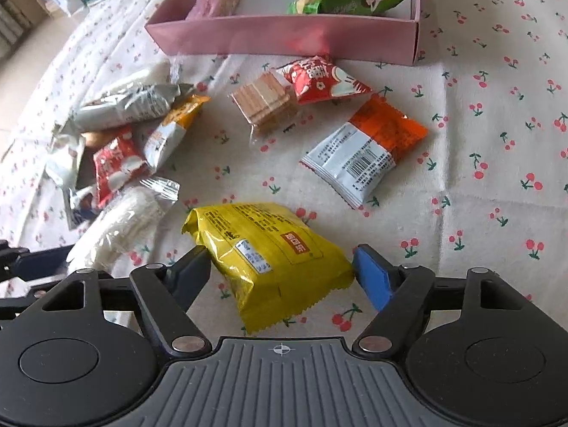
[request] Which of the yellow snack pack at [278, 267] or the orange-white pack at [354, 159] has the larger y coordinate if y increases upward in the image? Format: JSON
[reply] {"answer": "the orange-white pack"}
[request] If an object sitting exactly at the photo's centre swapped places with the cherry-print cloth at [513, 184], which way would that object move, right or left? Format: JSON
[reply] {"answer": "right"}
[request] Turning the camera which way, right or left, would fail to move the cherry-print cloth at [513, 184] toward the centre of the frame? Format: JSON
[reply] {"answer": "left"}
